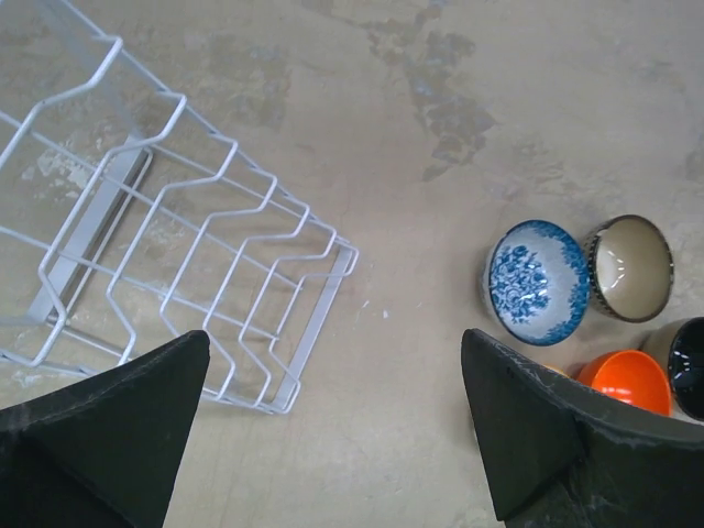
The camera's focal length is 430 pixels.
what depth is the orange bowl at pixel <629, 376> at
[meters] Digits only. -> 0.457
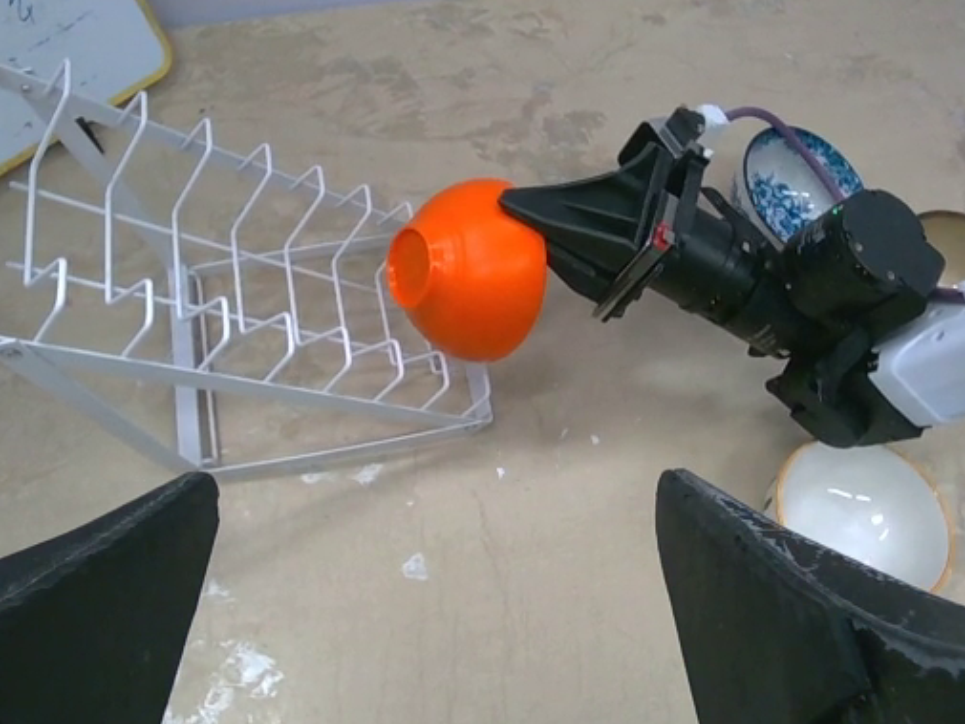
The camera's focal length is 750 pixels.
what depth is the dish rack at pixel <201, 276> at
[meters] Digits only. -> 0.549
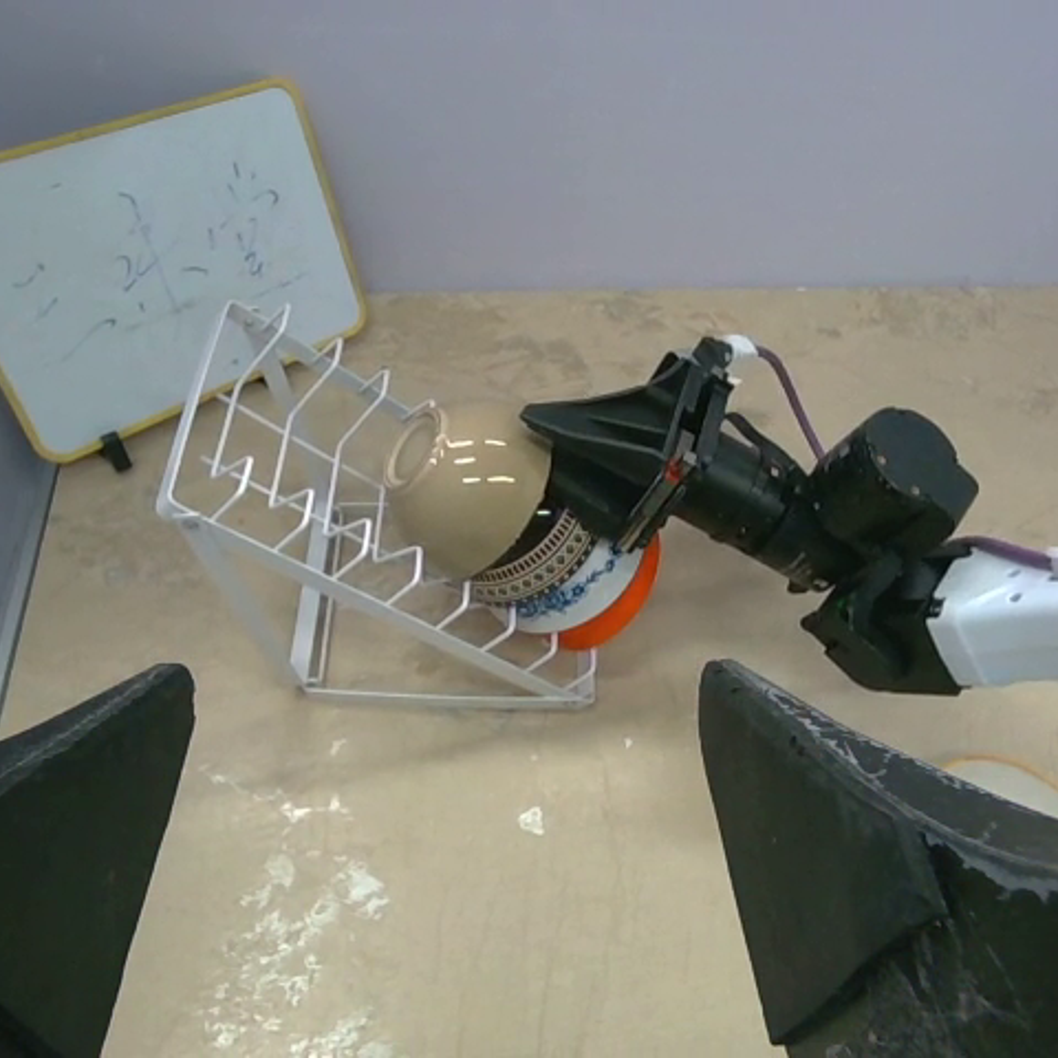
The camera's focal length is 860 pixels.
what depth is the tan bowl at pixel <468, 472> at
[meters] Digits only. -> 0.474
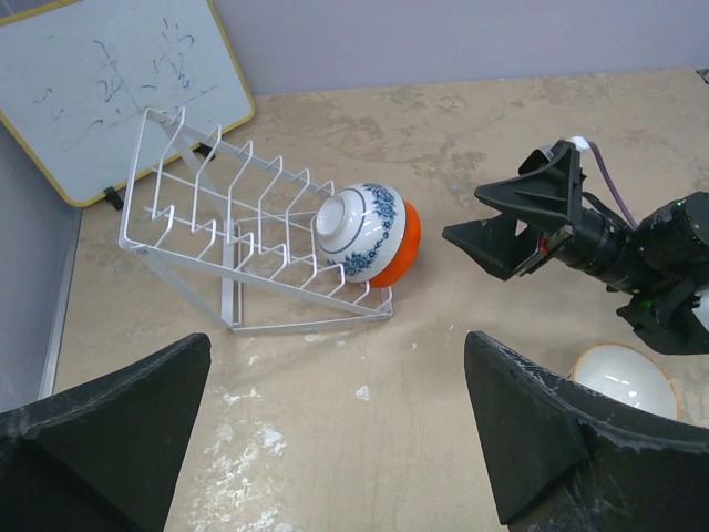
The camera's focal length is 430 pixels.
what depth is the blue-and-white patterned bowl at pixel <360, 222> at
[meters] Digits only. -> 0.445
